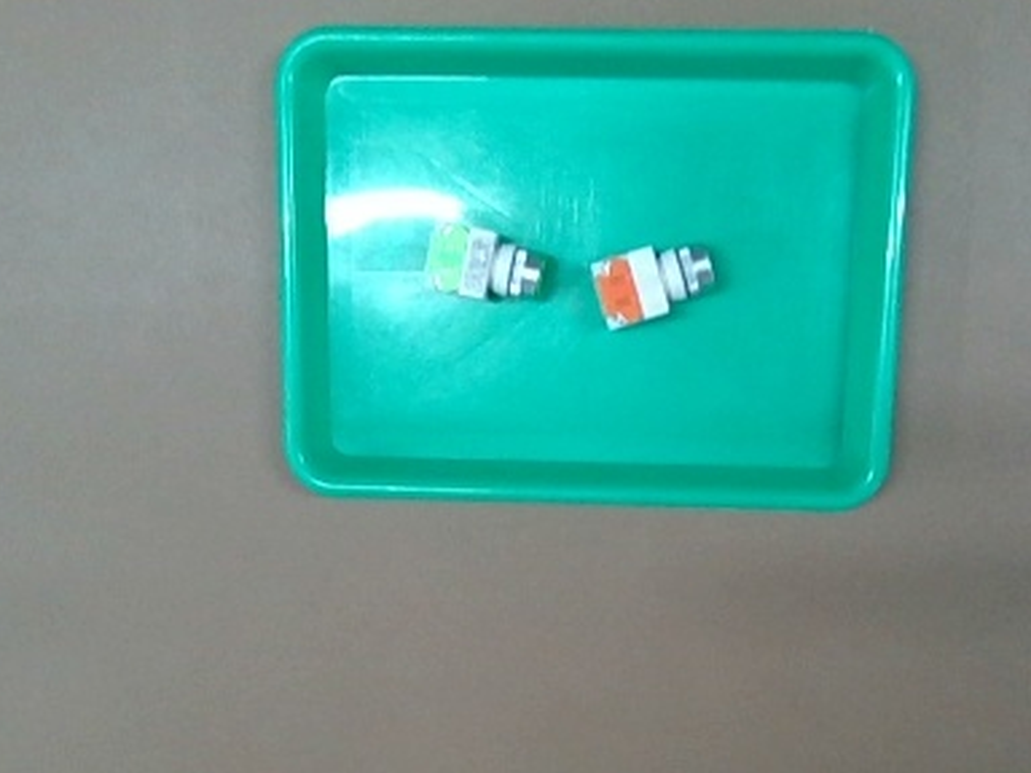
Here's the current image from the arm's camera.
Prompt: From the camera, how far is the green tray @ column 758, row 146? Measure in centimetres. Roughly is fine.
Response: ~57 centimetres.

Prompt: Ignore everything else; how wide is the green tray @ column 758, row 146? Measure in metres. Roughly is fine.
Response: ~0.34 metres.

